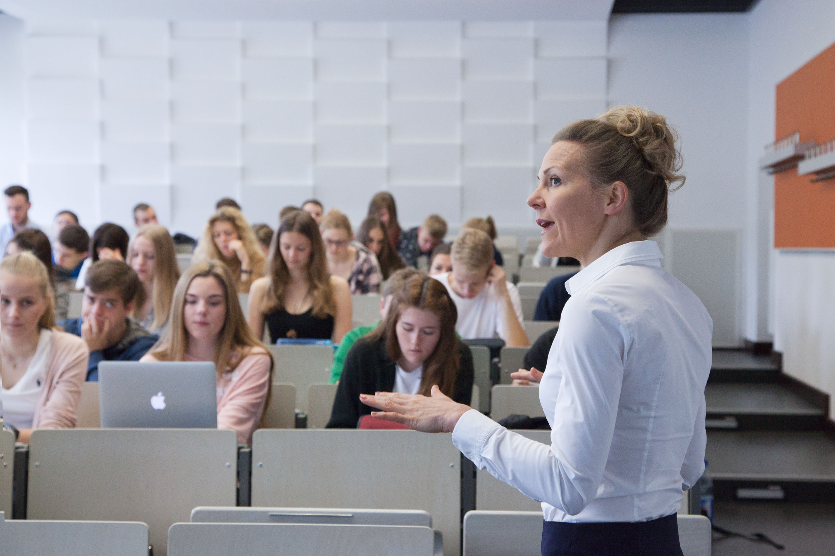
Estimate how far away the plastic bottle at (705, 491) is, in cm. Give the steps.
Edge pixels: (705, 459), (707, 517)
Physical size ≈ 26.0 cm
Apparent size = √((707 − 705)² + (517 − 459)²) = 58 px
Focal length ≈ 740 px
Distance = focal length × physical size ÷ apparent size = 740 × 26.0 ÷ 58 = 331.7 cm
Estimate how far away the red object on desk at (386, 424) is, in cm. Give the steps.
Edge pixels: (357, 427), (409, 428)
Physical size ≈ 16.1 cm
Apparent size = √((409 − 357)² + (428 − 427)²) = 52 px
Distance = focal length × physical size ÷ apparent size = 740 × 16.1 ÷ 52 = 229.1 cm
